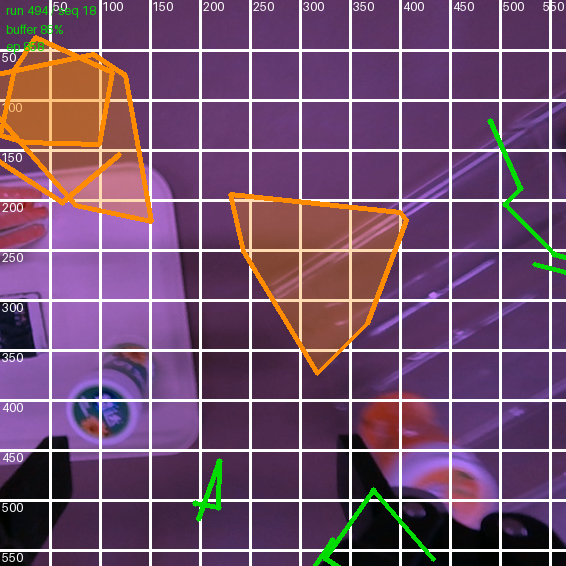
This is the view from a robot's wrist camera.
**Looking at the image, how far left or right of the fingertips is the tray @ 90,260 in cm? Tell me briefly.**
Roughly 12.0 cm left.

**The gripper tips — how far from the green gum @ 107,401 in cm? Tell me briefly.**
Around 20.4 cm, I'd say.

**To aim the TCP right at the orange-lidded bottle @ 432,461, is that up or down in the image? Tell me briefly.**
Down from the camera's view.

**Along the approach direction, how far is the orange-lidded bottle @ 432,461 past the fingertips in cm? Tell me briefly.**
About 8.2 cm, forward only.

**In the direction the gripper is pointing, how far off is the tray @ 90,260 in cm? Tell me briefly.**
25.1 cm ahead.

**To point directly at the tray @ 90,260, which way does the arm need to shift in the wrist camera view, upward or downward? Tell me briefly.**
Up, in the camera frame.

